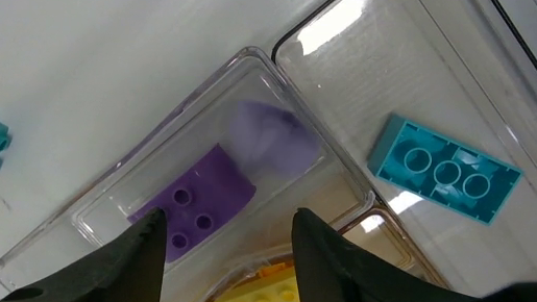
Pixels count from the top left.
Input: Grasp planning: width of the teal lego located at 415,158 (inches)? Digits only.
Output: 1.2
Input: Tell me the distance between the teal lego located at 415,158 and the purple lego located at 202,200. Use inches. Digits only.
Output: 4.2
Input: What's the depth of the teal lego located at 415,158 in this frame (inches)? Digits only.
Output: 7.9
